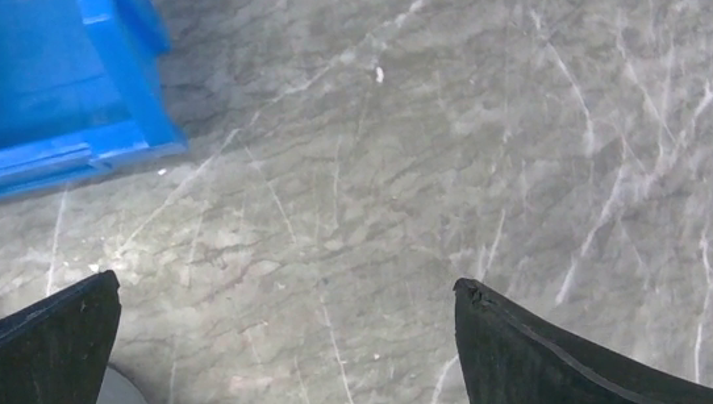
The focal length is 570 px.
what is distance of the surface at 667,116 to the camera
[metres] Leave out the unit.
0.329
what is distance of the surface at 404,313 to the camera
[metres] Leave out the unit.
0.310
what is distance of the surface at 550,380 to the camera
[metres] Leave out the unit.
0.091
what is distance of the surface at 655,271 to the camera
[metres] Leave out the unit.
0.323
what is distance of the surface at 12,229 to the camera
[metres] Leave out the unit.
0.294
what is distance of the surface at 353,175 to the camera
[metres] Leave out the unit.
0.311
